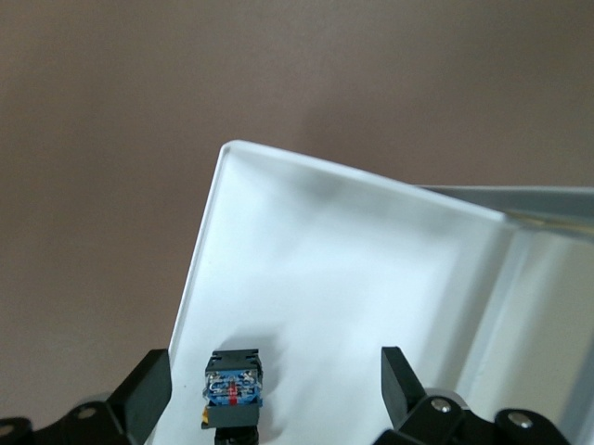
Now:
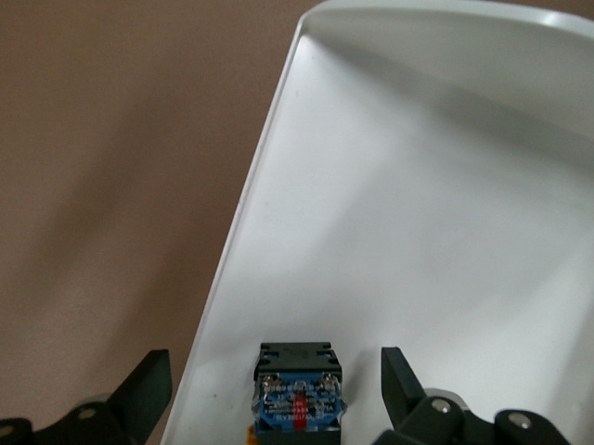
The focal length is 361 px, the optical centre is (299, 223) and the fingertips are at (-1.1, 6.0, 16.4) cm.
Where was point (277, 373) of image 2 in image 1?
[216, 371]
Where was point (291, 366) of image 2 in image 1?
[226, 366]
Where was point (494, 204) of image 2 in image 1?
[366, 254]
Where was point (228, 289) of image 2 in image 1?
[189, 317]
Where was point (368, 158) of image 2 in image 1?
[277, 230]
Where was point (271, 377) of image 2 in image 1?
[214, 374]
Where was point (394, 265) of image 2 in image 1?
[298, 297]
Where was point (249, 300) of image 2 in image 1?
[202, 324]
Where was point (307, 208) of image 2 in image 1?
[237, 264]
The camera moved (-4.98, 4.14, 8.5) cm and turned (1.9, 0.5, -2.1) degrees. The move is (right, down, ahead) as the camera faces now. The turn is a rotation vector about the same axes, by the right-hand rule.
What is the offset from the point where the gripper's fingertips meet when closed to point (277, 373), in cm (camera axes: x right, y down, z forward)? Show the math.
Same point in image 1: (216, 371)
Lens distortion: small
Without the rotation = (216, 371) rotated by (-1.9, -0.5, 2.1) degrees = (206, 382)
Parallax in x = 206 − 277 = -71 px
Pixels from centre = 206 − 299 = -93 px
Depth = (focal length × move right − pixels from centre × move ahead) / parallax = (361 × (-4.98) − (-93) × 8.5) / (-71) = (-1797.78 − (-790.5)) / (-71) = -1007.28 / (-71) = 14.2 cm
Right of the camera = (x − centre x) × depth / focal length = (277 − 299) × 14.2 / 361 = -0.9 cm
Down from the camera = (y − centre y) × depth / focal length = (373 − 223) × 14.2 / 361 = 5.9 cm
Offset = (right, down, depth) − fingertips = (-0.9, 5.9, 14.2) − (-1.1, 6.0, 16.4) = (0.2, -0.1, -2.2) cm
Between the fingers? yes
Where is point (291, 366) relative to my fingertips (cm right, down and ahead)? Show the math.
Same point in image 1: (226, 366)
Lens distortion: small
Without the rotation = (226, 366) rotated by (-1.9, -0.5, 2.1) degrees = (216, 377)
Parallax in x = 216 − 291 = -75 px
Pixels from centre = 216 − 299 = -83 px
Depth = (focal length × move right − pixels from centre × move ahead) / parallax = (361 × (-4.98) − (-83) × 8.5) / (-75) = (-1797.78 − (-705.5)) / (-75) = -1092.28 / (-75) = 14.6 cm
Right of the camera = (x − centre x) × depth / focal length = (291 − 299) × 14.6 / 361 = -0.3 cm
Down from the camera = (y − centre y) × depth / focal length = (366 − 223) × 14.6 / 361 = 5.8 cm
Offset = (right, down, depth) − fingertips = (-0.3, 5.8, 14.6) − (-1.1, 6.0, 16.4) = (0.8, -0.2, -1.8) cm
Between the fingers? yes
